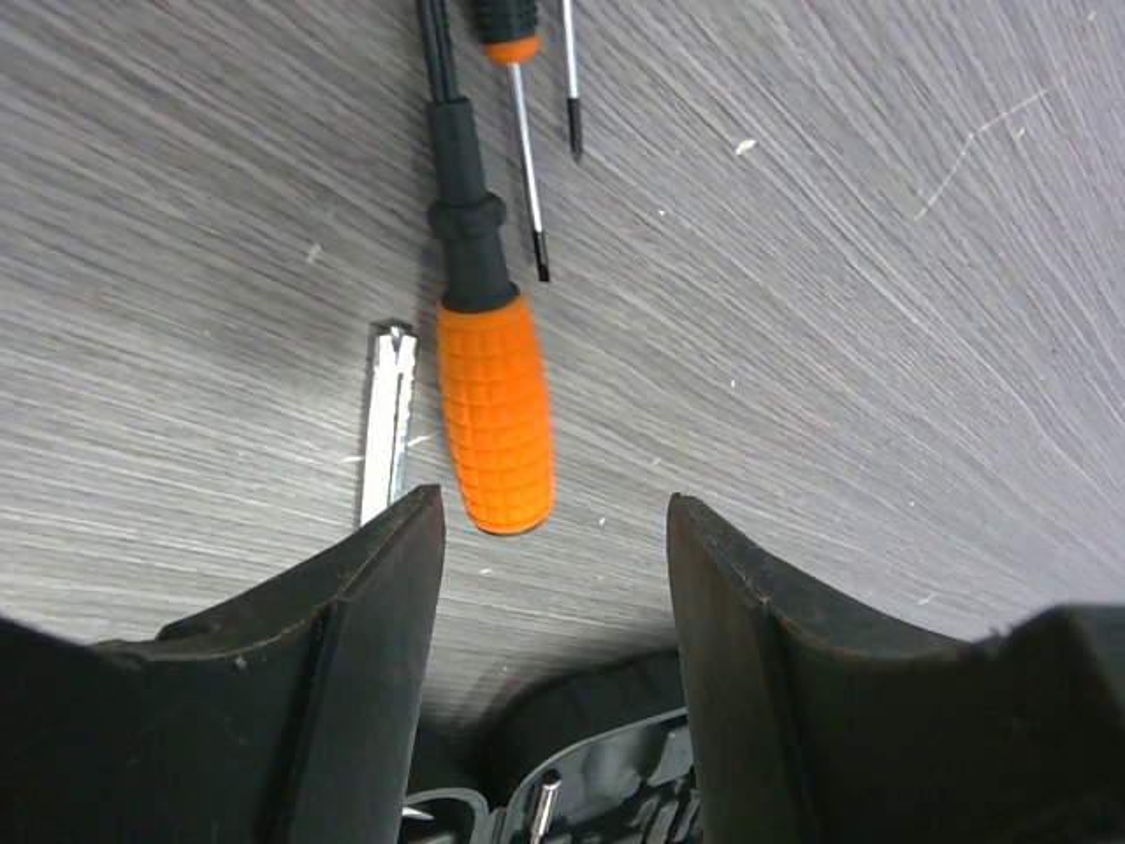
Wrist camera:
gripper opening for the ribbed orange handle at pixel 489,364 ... 25 millimetres
